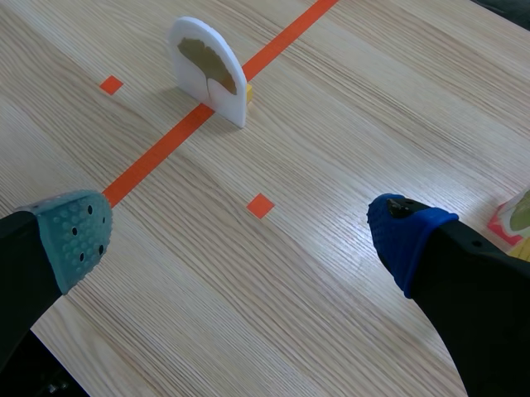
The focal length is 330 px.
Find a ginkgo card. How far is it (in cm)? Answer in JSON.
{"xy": [207, 66], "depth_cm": 29.4}
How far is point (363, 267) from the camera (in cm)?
29.5
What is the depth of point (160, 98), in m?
0.35
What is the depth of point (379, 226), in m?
0.11
